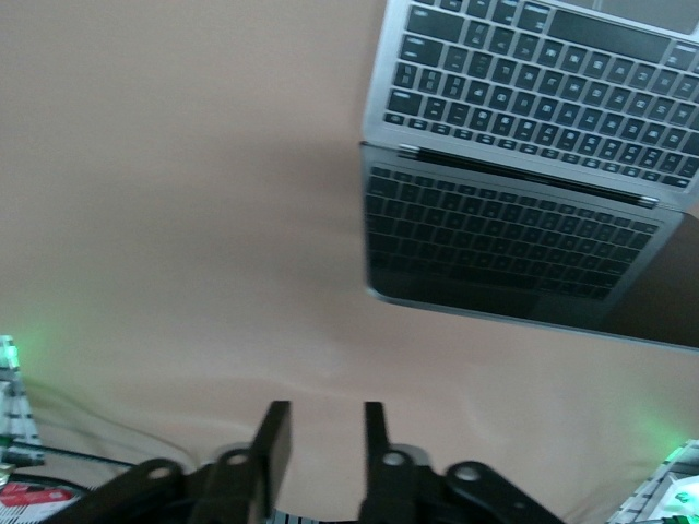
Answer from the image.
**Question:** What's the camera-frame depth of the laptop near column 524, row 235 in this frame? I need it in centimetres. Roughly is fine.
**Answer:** 26 centimetres

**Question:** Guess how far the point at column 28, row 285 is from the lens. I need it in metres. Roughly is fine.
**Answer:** 0.41 metres

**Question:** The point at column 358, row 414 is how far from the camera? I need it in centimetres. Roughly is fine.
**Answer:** 51 centimetres

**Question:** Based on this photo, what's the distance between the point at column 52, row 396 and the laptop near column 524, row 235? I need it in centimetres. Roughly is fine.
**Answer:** 53 centimetres

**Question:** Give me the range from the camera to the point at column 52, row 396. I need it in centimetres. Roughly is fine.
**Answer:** 48 centimetres

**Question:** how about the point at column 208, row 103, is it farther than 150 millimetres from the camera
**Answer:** Yes

